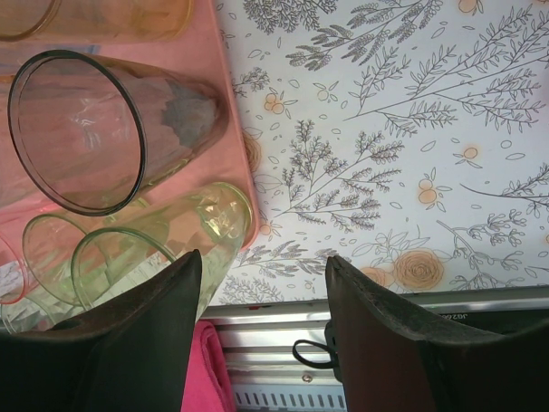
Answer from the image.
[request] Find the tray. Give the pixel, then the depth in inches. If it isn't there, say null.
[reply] <233, 110>, 11.4 inches
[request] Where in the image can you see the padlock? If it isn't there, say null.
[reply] null
